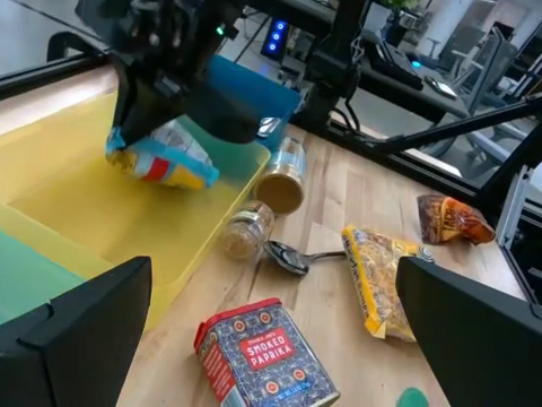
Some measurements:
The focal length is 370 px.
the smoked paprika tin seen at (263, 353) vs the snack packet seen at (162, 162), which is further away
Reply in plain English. Depth comparison of the smoked paprika tin seen at (263, 353) and the snack packet seen at (162, 162): the farther is the snack packet.
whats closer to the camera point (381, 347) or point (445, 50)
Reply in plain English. Of point (381, 347) and point (445, 50), the one in front from the camera's view is point (381, 347).
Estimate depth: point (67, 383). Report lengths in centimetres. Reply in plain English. Seen from the camera, point (67, 383) lies at a depth of 6.2 cm.
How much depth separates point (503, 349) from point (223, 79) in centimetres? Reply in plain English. Behind point (503, 349), at a greater camera distance, sits point (223, 79), by 59.8 cm.
